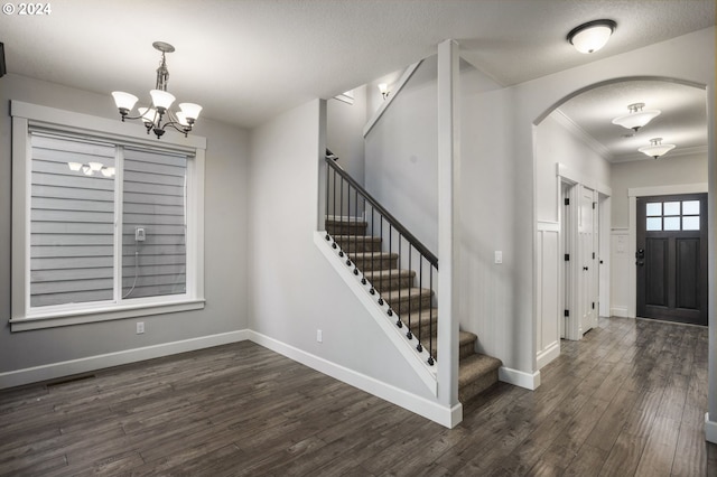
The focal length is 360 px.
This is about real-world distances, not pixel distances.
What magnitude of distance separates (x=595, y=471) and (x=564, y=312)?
313 centimetres

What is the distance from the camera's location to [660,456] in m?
2.25

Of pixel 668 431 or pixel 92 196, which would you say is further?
pixel 92 196

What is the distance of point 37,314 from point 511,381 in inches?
176

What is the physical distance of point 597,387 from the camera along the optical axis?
10.8ft

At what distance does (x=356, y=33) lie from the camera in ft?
8.18

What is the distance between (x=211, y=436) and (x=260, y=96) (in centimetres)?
305

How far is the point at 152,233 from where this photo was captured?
4172mm

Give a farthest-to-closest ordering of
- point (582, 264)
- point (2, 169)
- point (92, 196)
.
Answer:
1. point (582, 264)
2. point (92, 196)
3. point (2, 169)

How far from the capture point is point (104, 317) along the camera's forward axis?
12.1ft

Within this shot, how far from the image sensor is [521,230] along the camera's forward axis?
321 centimetres

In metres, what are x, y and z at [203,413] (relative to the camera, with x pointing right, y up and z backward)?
(-1.19, -1.34, -2.77)

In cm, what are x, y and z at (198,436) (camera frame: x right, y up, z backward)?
(-109, -135, -246)

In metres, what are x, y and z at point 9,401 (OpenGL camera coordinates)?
(-2.83, -1.32, -2.93)

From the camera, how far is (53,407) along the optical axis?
2.84 metres

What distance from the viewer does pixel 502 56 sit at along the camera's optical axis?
109 inches

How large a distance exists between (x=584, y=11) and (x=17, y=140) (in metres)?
4.56

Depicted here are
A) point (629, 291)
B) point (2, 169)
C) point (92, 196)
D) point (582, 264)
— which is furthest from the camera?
point (629, 291)

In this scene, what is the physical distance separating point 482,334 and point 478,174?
5.09 ft

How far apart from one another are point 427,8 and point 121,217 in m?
3.64

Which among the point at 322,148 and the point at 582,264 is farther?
the point at 582,264

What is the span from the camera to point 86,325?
142 inches

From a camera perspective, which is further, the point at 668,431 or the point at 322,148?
the point at 322,148
